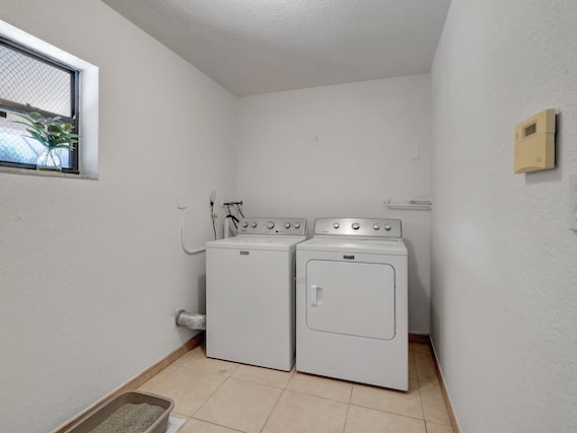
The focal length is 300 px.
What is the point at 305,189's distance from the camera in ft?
9.62

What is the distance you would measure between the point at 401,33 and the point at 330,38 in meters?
0.47

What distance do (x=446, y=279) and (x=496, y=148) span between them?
1.06 m

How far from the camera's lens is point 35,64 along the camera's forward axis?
148 cm

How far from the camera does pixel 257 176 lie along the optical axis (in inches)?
122

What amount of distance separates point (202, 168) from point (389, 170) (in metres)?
1.67

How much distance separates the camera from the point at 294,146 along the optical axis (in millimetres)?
2965

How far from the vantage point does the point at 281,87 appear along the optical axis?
9.51 ft

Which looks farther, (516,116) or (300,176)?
(300,176)

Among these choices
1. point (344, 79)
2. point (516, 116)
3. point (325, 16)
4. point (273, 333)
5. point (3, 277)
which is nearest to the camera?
point (516, 116)

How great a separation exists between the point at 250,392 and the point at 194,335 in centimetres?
82

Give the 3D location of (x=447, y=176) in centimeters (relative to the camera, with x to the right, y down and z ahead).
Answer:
(96, -24, 181)

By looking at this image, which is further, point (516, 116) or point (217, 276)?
point (217, 276)

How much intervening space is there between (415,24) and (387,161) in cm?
108

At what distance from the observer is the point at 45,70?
1524 millimetres

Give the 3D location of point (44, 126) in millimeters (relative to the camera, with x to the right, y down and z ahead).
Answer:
(-1229, -453, 1464)

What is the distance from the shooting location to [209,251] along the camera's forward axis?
2.27 metres

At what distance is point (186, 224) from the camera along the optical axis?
7.74 ft

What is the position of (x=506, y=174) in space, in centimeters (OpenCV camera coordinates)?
(66, -13, 92)

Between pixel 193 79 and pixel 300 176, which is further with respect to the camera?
pixel 300 176

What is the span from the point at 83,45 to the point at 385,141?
229 centimetres

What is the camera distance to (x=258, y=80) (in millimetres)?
2731

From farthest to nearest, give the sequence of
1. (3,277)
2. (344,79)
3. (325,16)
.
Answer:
(344,79)
(325,16)
(3,277)
